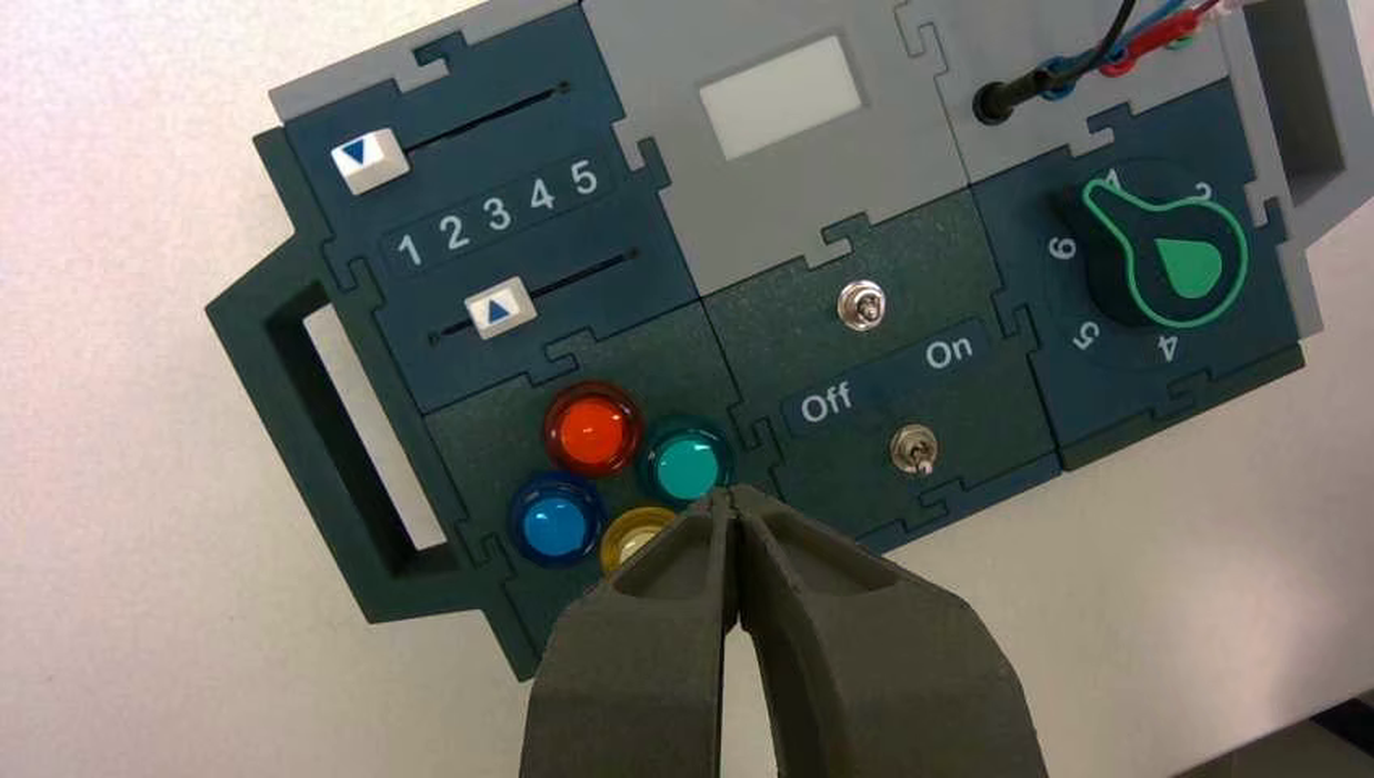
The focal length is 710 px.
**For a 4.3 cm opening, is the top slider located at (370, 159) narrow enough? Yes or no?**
Yes.

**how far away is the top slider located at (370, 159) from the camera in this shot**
It's about 20.3 cm away.

